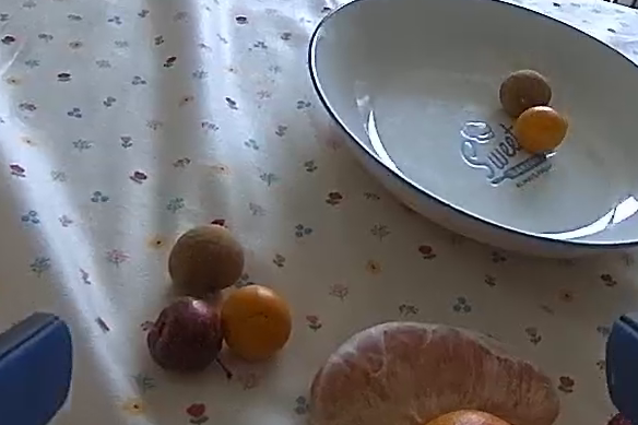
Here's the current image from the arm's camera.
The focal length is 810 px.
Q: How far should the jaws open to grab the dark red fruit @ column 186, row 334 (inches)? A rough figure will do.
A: It's about 1 in across.
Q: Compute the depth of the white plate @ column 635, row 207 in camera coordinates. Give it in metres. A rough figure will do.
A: The depth is 0.38 m.
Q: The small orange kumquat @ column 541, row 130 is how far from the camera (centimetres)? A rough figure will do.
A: About 41 cm from the camera.
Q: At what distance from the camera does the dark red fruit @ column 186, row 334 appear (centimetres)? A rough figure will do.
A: The dark red fruit @ column 186, row 334 sits about 26 cm away.
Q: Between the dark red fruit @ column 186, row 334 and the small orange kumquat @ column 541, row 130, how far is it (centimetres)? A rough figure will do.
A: 22 cm or so.
